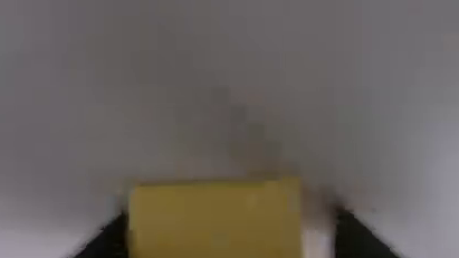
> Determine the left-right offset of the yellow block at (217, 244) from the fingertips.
left 0.3 cm
